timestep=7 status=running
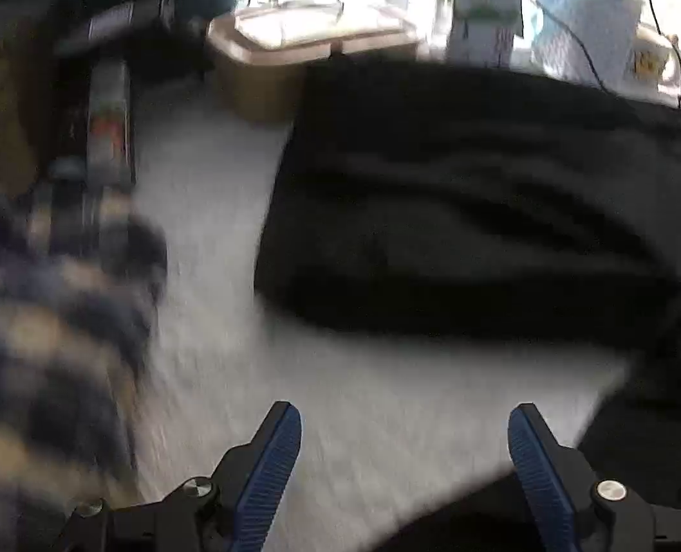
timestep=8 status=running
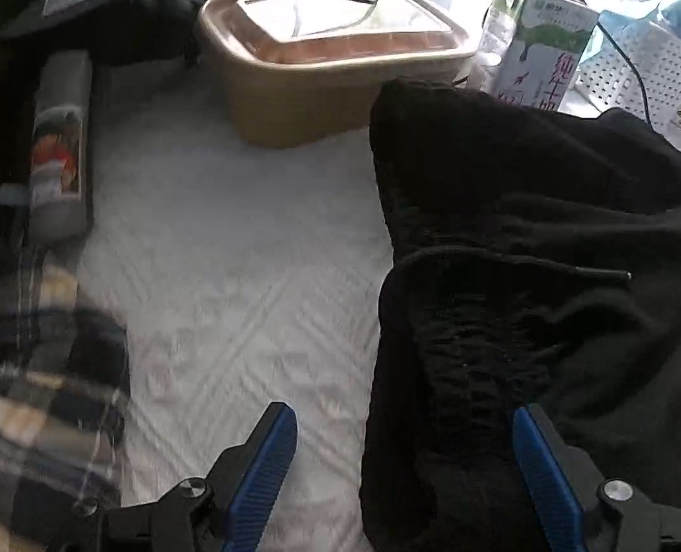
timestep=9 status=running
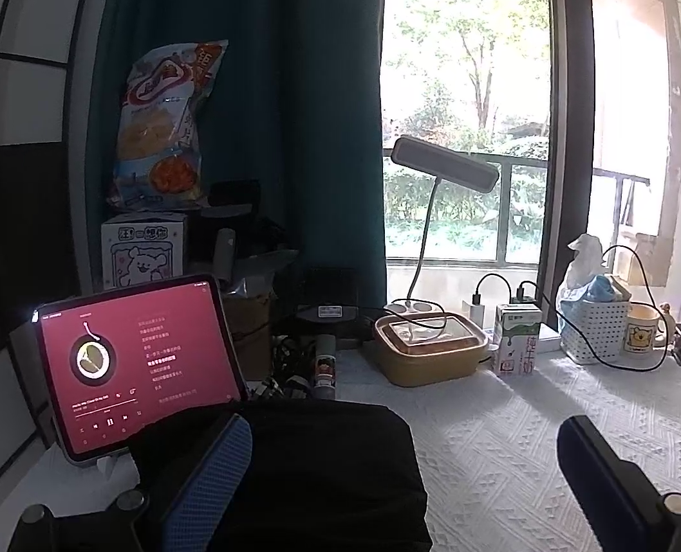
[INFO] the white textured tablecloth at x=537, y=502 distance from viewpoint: 31 centimeters
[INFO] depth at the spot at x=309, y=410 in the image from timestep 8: 13 centimeters
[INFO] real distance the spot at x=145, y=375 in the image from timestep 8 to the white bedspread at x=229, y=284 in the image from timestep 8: 5 centimeters
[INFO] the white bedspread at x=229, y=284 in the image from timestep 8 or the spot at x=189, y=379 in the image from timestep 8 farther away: the white bedspread at x=229, y=284 in the image from timestep 8
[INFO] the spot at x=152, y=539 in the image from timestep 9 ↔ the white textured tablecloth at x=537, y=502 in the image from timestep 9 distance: 38 centimeters
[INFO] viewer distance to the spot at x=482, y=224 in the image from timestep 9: 211 centimeters
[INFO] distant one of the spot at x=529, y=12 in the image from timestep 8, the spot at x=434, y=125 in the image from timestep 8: the spot at x=529, y=12 in the image from timestep 8
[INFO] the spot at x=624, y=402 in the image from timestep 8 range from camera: 12 centimeters
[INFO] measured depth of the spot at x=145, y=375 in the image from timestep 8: 13 centimeters
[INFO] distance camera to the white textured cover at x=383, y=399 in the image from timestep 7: 14 centimeters
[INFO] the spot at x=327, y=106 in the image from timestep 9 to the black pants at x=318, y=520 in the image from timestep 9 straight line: 51 centimeters
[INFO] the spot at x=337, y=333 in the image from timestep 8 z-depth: 15 centimeters
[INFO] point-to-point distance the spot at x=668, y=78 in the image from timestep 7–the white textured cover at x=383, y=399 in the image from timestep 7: 58 centimeters
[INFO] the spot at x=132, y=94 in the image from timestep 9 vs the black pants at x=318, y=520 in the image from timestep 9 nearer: the black pants at x=318, y=520 in the image from timestep 9
